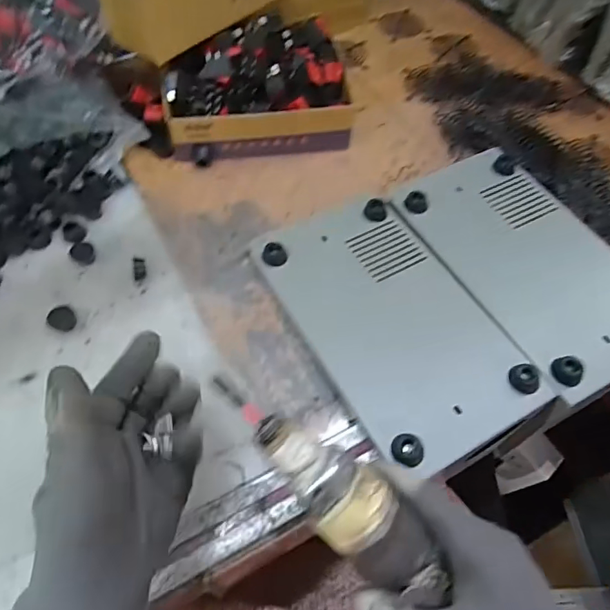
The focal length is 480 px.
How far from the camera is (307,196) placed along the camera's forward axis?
0.540 m

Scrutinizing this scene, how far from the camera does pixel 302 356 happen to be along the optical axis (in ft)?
1.441

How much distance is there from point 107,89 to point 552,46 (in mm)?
573

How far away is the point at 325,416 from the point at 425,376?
9.1 centimetres

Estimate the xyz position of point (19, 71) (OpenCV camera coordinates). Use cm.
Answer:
(-31.3, -25.5, 53.1)

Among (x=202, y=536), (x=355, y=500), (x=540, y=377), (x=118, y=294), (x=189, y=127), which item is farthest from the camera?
(x=189, y=127)

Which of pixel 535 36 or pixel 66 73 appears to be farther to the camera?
pixel 535 36

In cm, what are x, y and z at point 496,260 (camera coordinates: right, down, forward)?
(18.8, -4.4, 47.7)

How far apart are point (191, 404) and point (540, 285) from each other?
1.127 feet

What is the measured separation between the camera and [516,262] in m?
0.473

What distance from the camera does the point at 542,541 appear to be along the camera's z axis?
0.826m

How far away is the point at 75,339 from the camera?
450 millimetres

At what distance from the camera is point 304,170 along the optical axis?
56.5 cm

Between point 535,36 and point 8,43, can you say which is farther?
point 535,36

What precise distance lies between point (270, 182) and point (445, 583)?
42.9 cm

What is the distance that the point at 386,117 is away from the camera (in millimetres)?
608

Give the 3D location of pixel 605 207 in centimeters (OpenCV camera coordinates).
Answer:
(31.4, -10.2, 50.7)

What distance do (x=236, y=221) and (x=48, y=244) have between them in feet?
0.639

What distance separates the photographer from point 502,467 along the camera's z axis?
0.676 m

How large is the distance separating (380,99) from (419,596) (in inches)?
22.03

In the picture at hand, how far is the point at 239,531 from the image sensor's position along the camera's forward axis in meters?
0.360

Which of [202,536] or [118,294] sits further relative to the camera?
[118,294]

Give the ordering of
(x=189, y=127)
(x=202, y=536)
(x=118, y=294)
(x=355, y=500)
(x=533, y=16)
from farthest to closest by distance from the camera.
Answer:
(x=533, y=16) > (x=189, y=127) > (x=118, y=294) > (x=202, y=536) > (x=355, y=500)
